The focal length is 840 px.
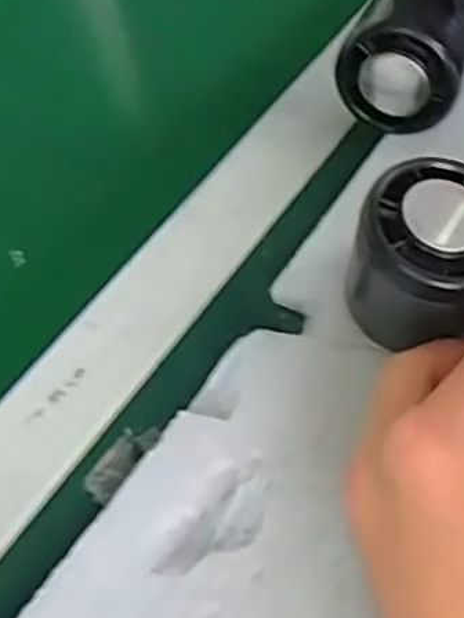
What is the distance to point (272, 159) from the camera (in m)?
0.39

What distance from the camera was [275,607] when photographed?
281 millimetres

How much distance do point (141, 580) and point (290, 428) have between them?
0.07m

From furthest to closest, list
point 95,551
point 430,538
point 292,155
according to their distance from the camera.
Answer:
point 292,155, point 95,551, point 430,538

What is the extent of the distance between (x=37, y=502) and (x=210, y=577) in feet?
0.23

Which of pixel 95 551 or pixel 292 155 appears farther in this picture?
pixel 292 155

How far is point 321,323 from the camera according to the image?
0.33m

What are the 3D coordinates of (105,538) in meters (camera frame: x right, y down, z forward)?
(-0.039, 0.071, 0.298)

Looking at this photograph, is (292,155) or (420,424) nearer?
(420,424)

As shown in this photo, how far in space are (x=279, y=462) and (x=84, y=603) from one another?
0.235ft

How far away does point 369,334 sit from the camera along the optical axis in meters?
0.32

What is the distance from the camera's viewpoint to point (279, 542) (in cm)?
29.0

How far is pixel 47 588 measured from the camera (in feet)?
0.96

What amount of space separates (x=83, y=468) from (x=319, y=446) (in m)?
0.09

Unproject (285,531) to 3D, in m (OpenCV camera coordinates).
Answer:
(0.019, 0.070, 0.291)

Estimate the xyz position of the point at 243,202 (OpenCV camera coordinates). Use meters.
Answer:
(0.006, -0.049, 0.383)

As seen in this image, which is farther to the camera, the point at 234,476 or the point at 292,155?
the point at 292,155

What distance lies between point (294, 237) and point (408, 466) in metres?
0.15

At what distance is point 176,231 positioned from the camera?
14.84 inches

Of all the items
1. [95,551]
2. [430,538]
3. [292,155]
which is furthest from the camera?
[292,155]

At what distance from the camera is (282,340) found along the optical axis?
32.6 cm

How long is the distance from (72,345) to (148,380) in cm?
3.4

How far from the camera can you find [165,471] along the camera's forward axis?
0.31 metres
